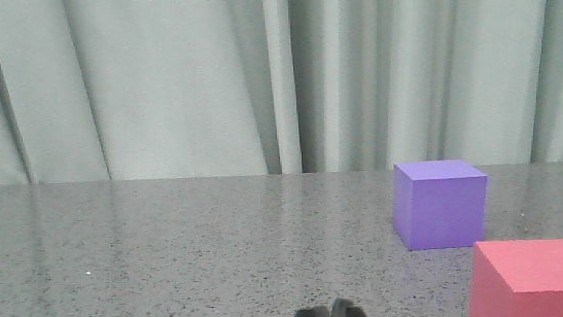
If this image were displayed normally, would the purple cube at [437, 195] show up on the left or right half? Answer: Right.
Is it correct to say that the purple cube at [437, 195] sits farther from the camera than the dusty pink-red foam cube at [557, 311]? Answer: Yes.
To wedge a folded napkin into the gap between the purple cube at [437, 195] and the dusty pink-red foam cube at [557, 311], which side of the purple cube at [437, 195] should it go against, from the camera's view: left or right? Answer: Right.
